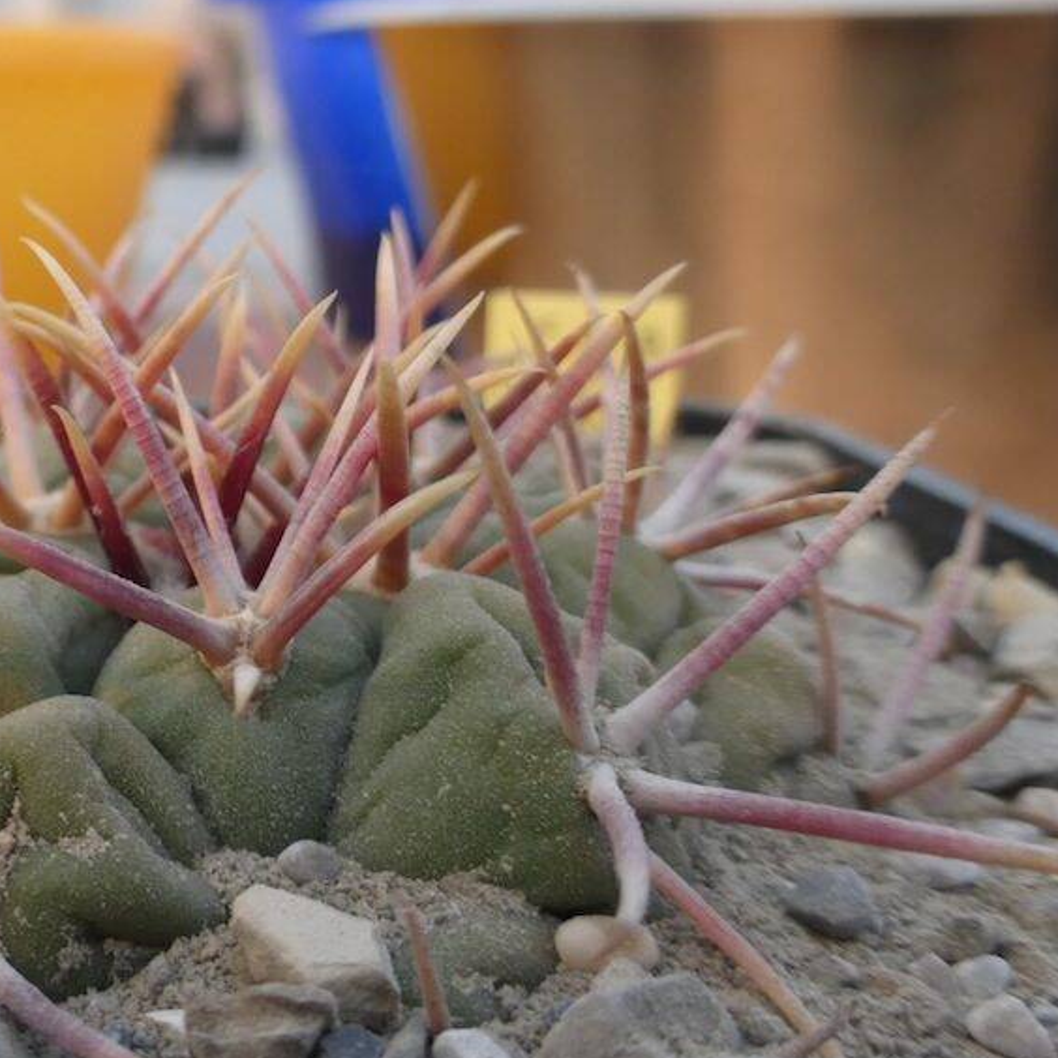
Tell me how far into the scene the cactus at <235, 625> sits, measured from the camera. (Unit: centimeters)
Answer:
14.4 centimeters
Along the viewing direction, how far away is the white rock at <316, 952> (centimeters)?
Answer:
13.6 centimeters
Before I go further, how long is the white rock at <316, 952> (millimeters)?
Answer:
10 millimeters
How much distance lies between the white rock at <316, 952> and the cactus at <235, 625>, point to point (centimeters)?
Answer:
1.9 centimeters
